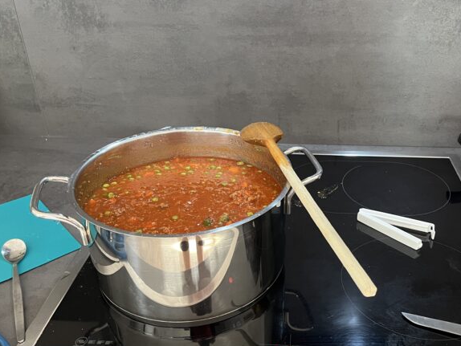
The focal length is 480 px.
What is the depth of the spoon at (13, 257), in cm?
60.4
